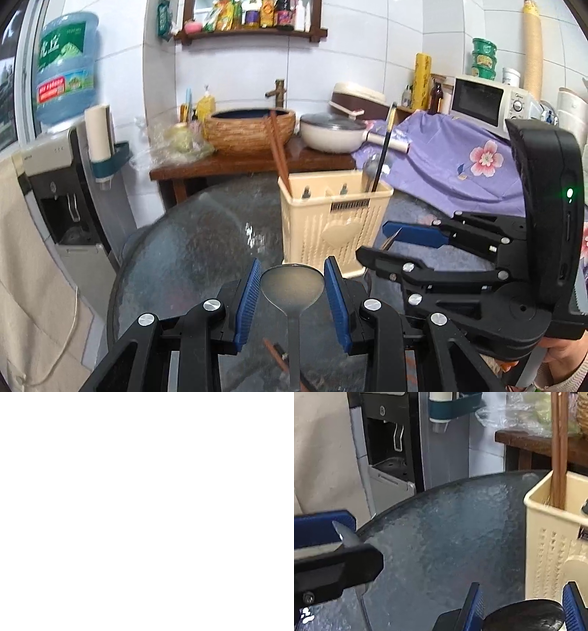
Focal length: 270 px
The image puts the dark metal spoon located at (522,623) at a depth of 123 mm.
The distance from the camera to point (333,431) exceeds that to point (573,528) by 791 mm.
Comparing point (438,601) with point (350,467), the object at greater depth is point (350,467).
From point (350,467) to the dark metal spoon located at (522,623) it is 1077 mm.
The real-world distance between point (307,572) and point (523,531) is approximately 372 mm.
